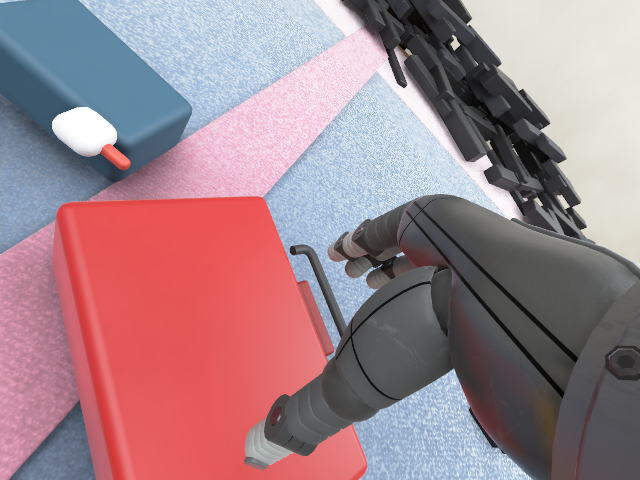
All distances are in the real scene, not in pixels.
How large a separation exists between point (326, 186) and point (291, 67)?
0.236 meters

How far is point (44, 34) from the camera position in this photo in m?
0.218

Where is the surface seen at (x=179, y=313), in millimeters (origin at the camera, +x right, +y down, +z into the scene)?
(-82, 43, 189)

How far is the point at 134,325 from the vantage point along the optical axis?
17.3cm

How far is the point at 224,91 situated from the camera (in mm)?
418

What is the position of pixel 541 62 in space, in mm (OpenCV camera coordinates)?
(882, -707, 1294)

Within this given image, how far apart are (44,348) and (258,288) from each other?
0.447 feet

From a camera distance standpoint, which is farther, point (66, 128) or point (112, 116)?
point (112, 116)

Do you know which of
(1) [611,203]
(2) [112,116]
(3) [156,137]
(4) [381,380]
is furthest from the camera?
(1) [611,203]

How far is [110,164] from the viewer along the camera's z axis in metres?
0.238

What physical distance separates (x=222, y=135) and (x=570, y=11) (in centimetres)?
147.5

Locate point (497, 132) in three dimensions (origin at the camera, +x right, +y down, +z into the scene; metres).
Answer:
(0.573, -0.347, 1.050)

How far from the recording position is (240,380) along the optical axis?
19.4 cm

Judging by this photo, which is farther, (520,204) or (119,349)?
(520,204)

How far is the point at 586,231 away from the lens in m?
1.647

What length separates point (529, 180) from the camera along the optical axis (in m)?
1.029

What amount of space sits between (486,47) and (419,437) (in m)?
1.144

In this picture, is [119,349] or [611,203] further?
[611,203]

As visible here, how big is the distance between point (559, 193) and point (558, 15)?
0.670 m

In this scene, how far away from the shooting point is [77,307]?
0.545 ft

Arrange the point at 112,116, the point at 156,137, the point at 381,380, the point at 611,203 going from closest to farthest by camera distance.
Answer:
1. the point at 381,380
2. the point at 112,116
3. the point at 156,137
4. the point at 611,203

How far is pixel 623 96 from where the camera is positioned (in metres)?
1.270

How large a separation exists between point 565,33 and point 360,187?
1304mm
